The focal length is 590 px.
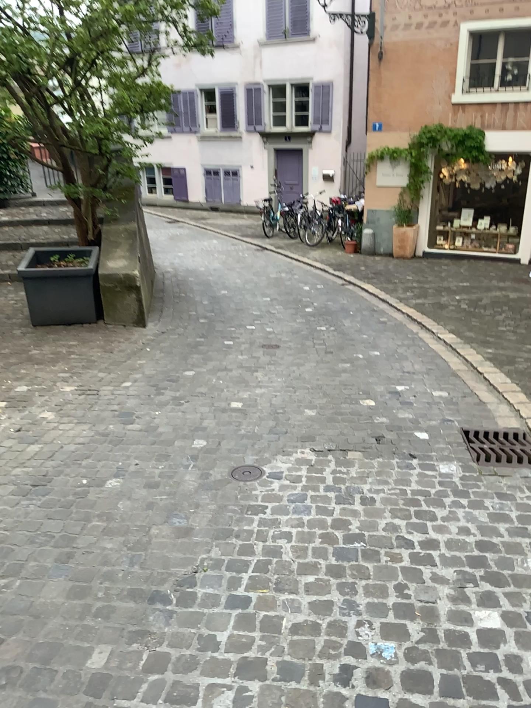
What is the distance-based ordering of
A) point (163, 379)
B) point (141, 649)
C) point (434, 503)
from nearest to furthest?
point (141, 649), point (434, 503), point (163, 379)

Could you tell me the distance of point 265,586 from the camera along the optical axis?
2.19 m

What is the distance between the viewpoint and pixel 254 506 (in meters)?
2.74

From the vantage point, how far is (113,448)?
3.37 metres

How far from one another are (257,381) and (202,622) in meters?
2.55

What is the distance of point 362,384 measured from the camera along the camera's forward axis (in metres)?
4.38

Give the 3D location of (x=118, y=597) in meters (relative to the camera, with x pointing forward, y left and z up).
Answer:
(2.15, 0.53, -0.92)

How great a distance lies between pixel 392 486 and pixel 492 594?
0.81 m

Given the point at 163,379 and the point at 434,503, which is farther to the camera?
the point at 163,379

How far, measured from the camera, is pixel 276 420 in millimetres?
3748

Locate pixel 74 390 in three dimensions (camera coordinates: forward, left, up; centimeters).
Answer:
(430, 139, -32)

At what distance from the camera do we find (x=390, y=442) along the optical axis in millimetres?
3393

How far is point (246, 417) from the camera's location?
3.80m

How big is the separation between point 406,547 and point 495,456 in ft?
3.51

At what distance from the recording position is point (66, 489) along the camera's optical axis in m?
2.92

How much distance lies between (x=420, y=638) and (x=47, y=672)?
120 cm

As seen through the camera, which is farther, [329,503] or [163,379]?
[163,379]

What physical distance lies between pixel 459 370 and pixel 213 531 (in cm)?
284

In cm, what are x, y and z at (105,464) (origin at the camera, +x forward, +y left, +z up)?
(317, 86, -64)

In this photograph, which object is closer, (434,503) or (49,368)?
(434,503)

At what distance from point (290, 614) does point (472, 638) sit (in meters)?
0.61

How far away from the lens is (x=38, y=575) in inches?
89.8

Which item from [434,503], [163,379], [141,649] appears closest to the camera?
[141,649]
